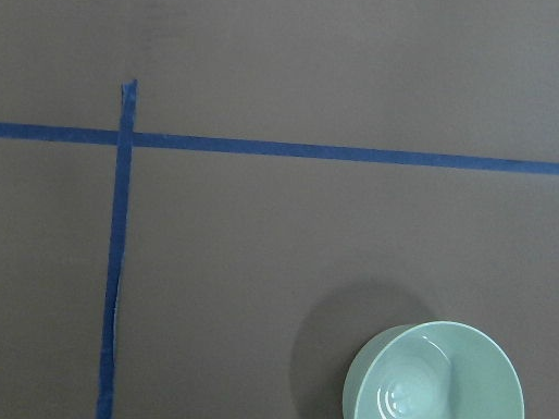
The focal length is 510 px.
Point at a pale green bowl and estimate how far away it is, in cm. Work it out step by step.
Location: (438, 369)
Edge pixels: (349, 370), (513, 370)
Apparent span = 513 - 349 = 164 px
True span ≈ 10.8 cm
Depth = focal length · true span / apparent span = 510 · 10.8 / 164 = 33.6 cm
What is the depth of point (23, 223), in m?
0.32
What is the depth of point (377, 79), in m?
0.38
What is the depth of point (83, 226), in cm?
32.3
